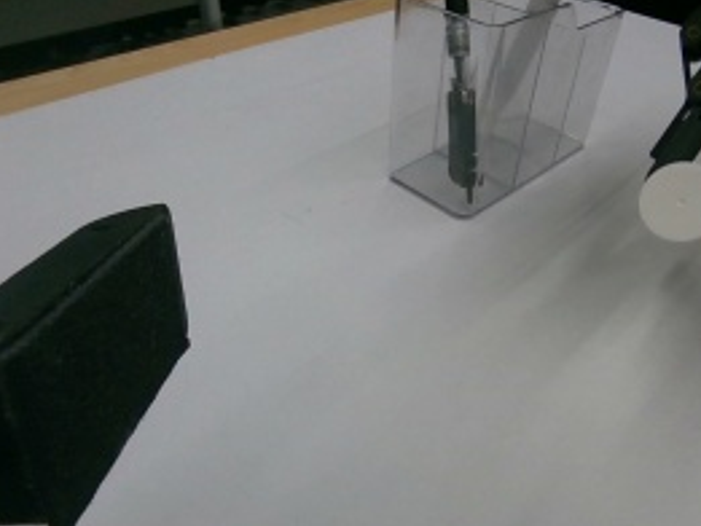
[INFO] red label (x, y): Not visible.
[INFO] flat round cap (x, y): column 683, row 202
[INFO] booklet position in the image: No booklet visible.
